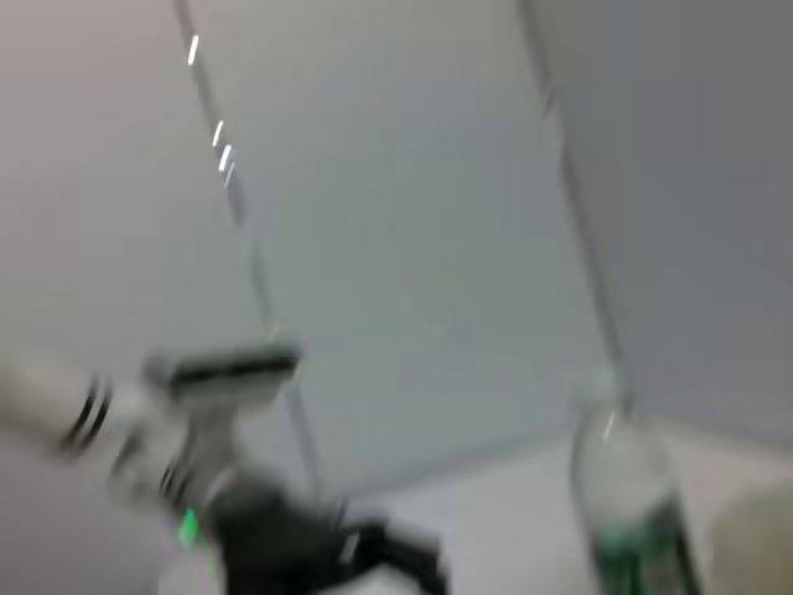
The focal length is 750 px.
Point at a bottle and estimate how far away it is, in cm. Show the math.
Location: (626, 498)
Endpoints: (575, 502), (672, 477)
Span in the image = √((672 − 575)² + (502 − 477)²) = 100 px
Physical span ≈ 5.7 cm
Depth = focal length × physical span ÷ span in the image = 750 × 5.7 ÷ 100 = 42.8 cm
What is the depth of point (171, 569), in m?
0.813
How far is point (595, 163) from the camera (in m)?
0.870
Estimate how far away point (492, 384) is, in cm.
92.6
